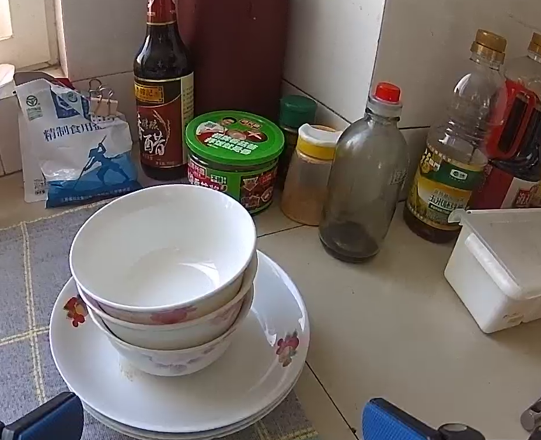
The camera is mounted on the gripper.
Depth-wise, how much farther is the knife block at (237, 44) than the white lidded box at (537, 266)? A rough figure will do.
Approximately 0.13 m.
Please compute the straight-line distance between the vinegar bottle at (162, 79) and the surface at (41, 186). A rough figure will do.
Approximately 0.19 m.
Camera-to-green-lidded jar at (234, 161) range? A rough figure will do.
Approximately 0.42 m.
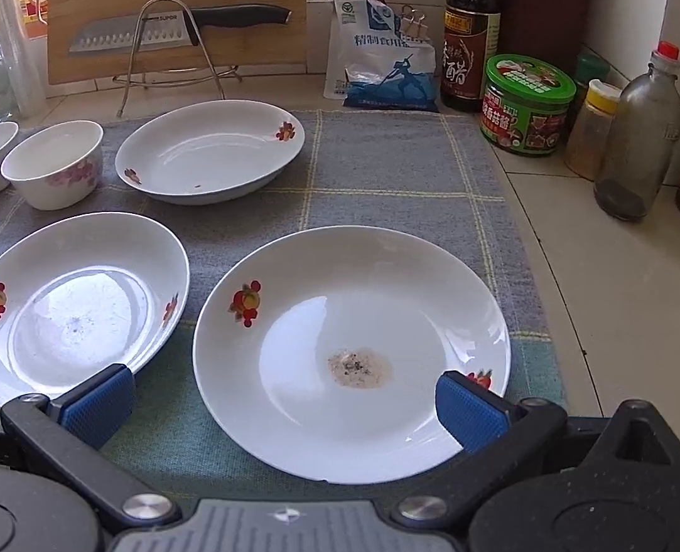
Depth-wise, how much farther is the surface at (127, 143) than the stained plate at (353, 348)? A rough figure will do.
Approximately 0.13 m.
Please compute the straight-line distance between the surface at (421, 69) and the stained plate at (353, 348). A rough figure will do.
Approximately 0.37 m.
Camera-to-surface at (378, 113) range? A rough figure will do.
Approximately 0.51 m.
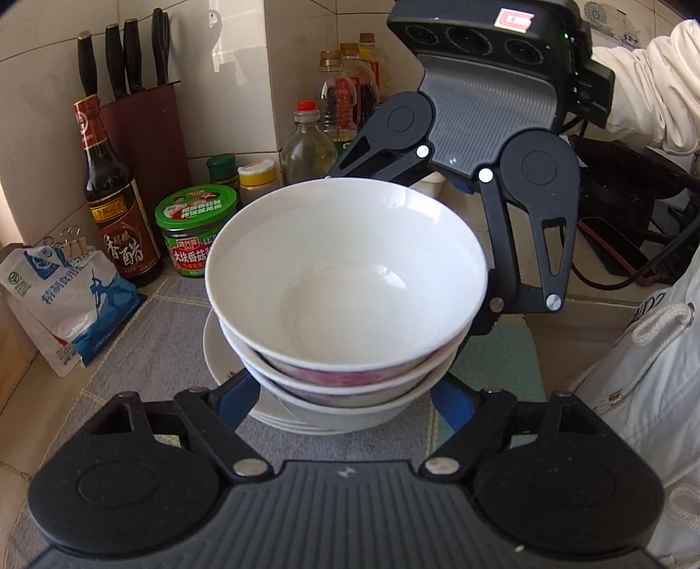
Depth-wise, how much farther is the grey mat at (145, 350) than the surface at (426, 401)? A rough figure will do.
Approximately 0.04 m.
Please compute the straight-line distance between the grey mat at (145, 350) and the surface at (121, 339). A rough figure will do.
Approximately 0.04 m.
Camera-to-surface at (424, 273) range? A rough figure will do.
Approximately 0.15 m.
